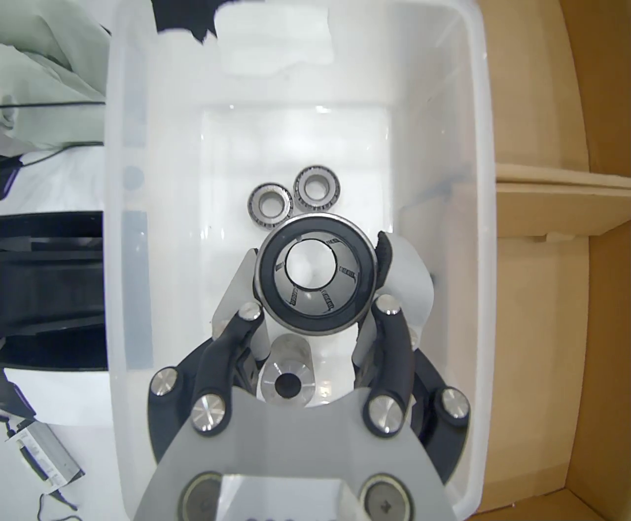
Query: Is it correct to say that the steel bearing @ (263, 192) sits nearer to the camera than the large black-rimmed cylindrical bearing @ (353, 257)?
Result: No
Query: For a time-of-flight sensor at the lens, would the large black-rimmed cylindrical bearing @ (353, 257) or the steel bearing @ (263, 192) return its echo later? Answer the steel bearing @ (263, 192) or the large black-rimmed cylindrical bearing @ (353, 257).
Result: The steel bearing
